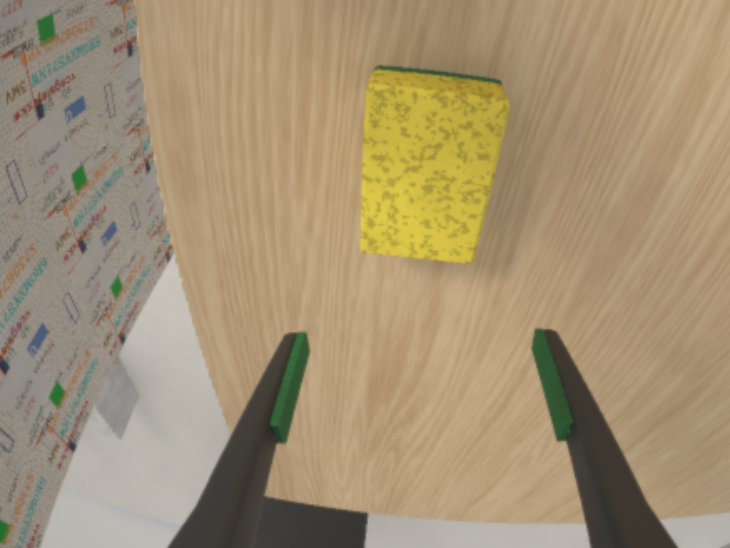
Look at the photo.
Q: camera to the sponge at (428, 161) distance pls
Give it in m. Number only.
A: 0.201
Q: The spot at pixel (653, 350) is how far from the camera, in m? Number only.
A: 0.315
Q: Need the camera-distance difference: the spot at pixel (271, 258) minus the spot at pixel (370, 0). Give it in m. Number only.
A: 0.117
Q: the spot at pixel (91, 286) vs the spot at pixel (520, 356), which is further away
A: spot at pixel (91, 286)
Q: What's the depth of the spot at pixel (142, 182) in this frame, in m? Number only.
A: 0.840
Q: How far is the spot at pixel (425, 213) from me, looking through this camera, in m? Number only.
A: 0.221
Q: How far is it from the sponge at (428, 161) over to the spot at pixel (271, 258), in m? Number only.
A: 0.138
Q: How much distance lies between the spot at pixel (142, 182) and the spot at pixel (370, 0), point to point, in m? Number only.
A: 0.800
